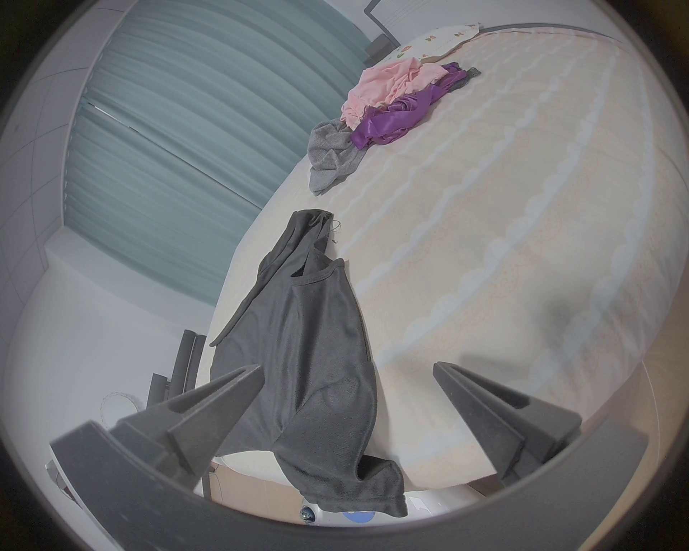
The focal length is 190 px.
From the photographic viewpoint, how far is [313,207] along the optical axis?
427 millimetres

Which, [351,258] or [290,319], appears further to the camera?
[290,319]

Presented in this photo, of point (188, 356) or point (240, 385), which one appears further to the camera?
point (188, 356)

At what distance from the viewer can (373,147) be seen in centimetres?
34.9

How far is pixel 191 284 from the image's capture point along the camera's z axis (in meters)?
2.030

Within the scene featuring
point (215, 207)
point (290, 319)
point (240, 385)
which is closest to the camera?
point (240, 385)

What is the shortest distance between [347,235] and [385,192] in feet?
0.269

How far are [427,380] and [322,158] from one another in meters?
0.434

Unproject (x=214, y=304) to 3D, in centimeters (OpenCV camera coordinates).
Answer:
(-192.0, 42.1, 236.8)

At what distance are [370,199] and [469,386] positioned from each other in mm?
261

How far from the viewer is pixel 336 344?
0.186m

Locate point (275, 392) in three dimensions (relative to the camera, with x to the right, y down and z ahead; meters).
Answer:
(-0.094, 0.161, 0.220)

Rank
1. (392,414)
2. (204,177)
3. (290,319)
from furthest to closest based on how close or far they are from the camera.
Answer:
1. (204,177)
2. (290,319)
3. (392,414)

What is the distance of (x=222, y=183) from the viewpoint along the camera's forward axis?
1339 mm

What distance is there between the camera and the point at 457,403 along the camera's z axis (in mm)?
65

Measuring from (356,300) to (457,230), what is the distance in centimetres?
12.2

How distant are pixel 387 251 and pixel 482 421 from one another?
0.565 feet

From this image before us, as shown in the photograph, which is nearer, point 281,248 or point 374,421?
point 374,421

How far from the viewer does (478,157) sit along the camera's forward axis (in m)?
0.153

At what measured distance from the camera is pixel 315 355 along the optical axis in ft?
0.658

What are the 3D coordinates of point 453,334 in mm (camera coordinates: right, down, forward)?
(77, 42, 118)

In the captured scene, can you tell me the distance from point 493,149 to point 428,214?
110 millimetres

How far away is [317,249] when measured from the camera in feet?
0.896
